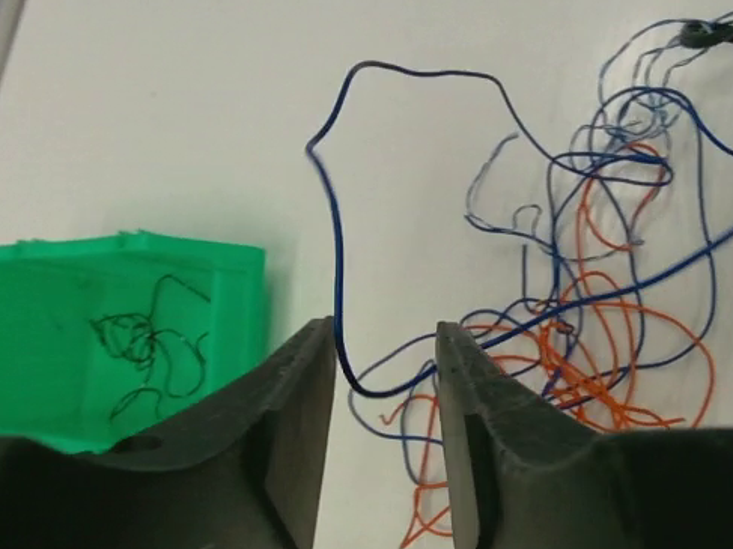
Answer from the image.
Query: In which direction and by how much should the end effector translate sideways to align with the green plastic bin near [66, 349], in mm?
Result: left by 231
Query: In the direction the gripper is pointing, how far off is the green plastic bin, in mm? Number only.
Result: 131
